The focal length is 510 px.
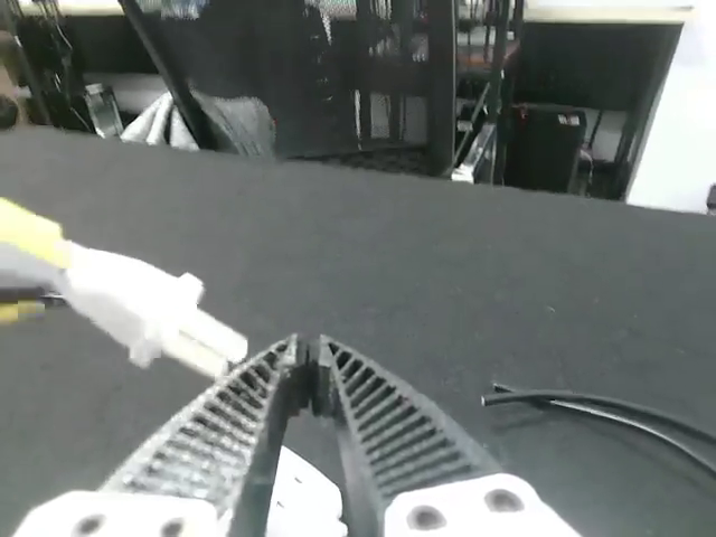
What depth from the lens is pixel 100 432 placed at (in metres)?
0.26

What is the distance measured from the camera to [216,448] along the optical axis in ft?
0.28

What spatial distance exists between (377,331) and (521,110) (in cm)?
85.5

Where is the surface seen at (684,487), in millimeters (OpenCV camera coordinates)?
(142, 96, 216)

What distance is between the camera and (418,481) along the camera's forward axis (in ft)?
0.27

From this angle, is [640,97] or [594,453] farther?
[640,97]

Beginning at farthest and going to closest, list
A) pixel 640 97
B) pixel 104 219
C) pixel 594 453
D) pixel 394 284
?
1. pixel 640 97
2. pixel 104 219
3. pixel 394 284
4. pixel 594 453

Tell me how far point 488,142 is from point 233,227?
1.357 ft

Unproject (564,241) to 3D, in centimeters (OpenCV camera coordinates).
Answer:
(15.1, -1.4, 36.1)

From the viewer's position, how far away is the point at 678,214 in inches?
14.93

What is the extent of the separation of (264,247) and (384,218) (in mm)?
96

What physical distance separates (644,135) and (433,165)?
0.83 m

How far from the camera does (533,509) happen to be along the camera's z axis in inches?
2.87

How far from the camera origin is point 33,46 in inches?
43.25

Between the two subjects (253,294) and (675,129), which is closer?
(253,294)

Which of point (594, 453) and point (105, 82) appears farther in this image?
point (105, 82)

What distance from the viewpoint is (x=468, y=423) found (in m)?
0.25

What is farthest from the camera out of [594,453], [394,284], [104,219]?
[104,219]

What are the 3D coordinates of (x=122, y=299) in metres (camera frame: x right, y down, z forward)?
(-0.047, 0.008, 0.105)

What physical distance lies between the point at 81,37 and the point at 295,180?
1.01 metres

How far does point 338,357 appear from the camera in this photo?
11.6 cm

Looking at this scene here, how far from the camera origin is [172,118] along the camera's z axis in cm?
55.1

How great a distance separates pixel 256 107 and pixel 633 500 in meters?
0.53
